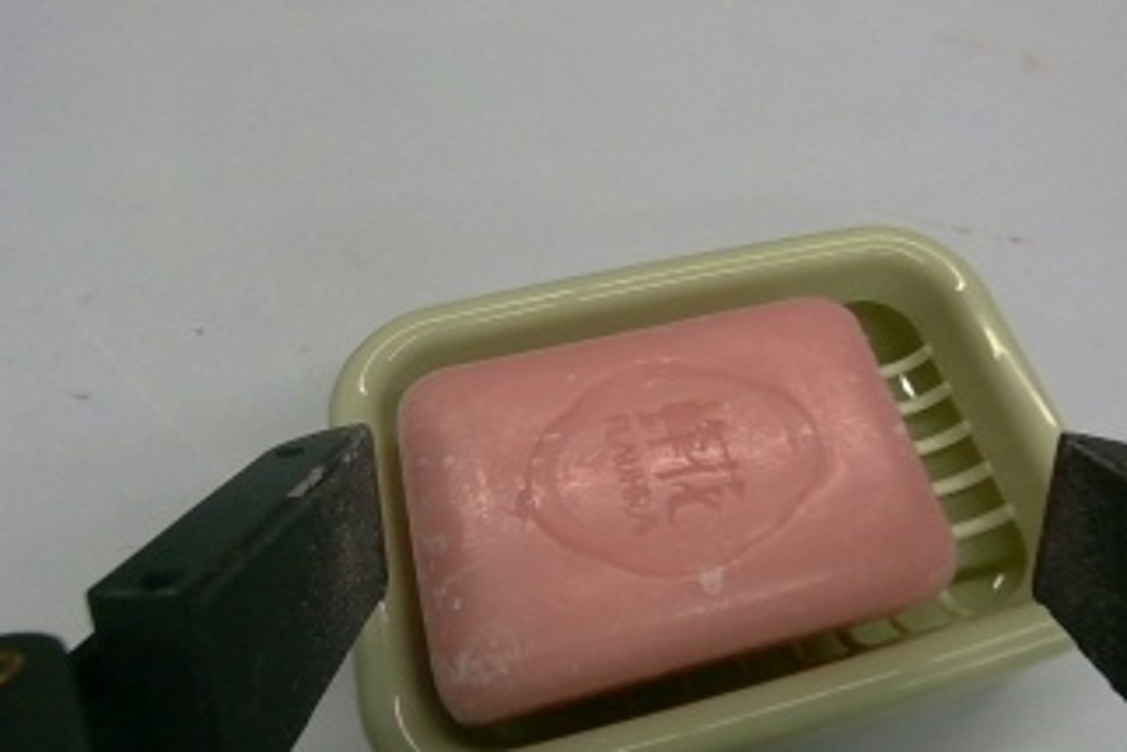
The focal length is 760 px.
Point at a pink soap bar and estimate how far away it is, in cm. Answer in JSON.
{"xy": [677, 515], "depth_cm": 10.8}
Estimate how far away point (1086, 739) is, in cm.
13.8
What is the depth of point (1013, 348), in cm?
13.8
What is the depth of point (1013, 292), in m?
0.183
